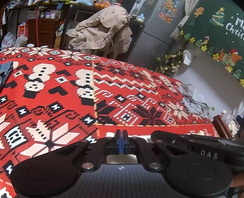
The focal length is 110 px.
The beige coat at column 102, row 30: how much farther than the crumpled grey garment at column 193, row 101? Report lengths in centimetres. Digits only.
34.7
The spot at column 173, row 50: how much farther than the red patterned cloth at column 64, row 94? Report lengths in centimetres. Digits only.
113.2
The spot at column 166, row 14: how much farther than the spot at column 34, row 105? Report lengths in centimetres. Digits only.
86.5
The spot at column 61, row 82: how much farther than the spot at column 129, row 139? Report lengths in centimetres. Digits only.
11.9
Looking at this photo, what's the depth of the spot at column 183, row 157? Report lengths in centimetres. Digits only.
6.1
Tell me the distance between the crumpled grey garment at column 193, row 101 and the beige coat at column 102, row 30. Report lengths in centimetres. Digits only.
82.6
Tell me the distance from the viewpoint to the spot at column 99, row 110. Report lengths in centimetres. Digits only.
22.8
